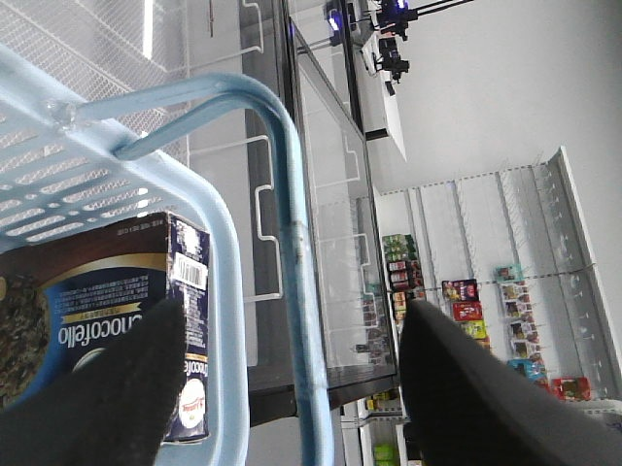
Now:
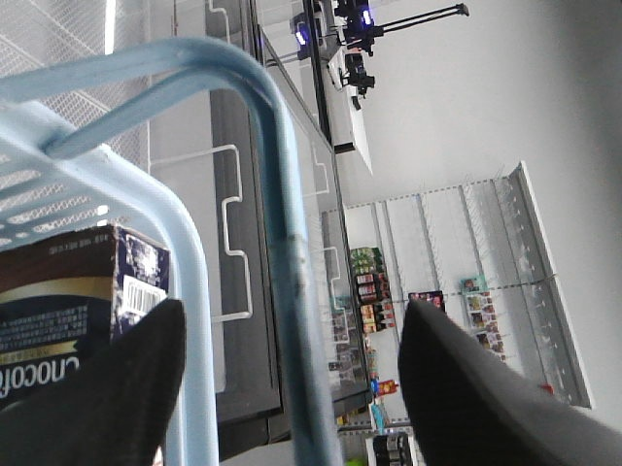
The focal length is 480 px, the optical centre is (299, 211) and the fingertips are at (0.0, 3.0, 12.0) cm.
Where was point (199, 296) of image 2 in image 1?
[233, 271]
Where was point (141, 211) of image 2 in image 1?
[186, 200]
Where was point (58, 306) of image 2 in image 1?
[125, 276]
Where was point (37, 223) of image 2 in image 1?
[105, 210]
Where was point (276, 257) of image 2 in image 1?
[283, 238]
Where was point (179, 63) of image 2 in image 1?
[216, 91]
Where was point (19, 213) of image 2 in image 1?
[93, 201]
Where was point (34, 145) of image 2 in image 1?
[107, 149]
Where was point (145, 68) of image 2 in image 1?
[192, 94]
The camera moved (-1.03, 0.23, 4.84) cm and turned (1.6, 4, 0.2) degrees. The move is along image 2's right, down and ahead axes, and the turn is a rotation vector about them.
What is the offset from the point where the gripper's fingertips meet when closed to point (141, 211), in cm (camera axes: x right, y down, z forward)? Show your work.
Same point in image 1: (186, 200)
Lens distortion: small
With the camera's turn undone = (186, 200) rotated by (-1.6, -4, -0.2) degrees = (150, 214)
Parallax in x = 150 − 141 = 9 px, too small to triangulate
Estimated depth ≈ 26.4 cm
Right of the camera = (x − centre x) × depth ÷ focal length = (141 − 299) × 26.4 ÷ 480 = -8.7 cm
Down from the camera = (y − centre y) × depth ÷ focal length = (211 − 211) × 26.4 ÷ 480 = 0.0 cm
From the fingertips = (right, down, depth) − fingertips = (-8.7, 0.0, 26.4) − (0.0, 3.0, 12.0) = (-8.7, -3.0, 14.4) cm
Between the fingers? no
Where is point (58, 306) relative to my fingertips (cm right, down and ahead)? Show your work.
Same point in image 1: (125, 276)
Lens distortion: small
With the camera's turn undone = (125, 276) rotated by (-1.6, -4, -0.2) degrees = (85, 292)
Parallax in x = 85 − 58 = 27 px
Pixels from centre = 85 − 299 = -214 px
Depth = (focal length × move right − pixels from centre × move ahead) ÷ parallax = (480 × (-1.03) − (-214) × 4.84) ÷ 27 = (-494.4 − (-1035.76)) ÷ 27 = 541.36 ÷ 27 = 20.1 cm
Right of the camera = (x − centre x) × depth ÷ focal length = (58 − 299) × 20.1 ÷ 480 = -10.1 cm
Down from the camera = (y − centre y) × depth ÷ focal length = (306 − 211) × 20.1 ÷ 480 = 4.0 cm
From the fingertips = (right, down, depth) − fingertips = (-10.1, 4.0, 20.1) − (0.0, 3.0, 12.0) = (-10.1, 1.0, 8.1) cm
Between the fingers? no
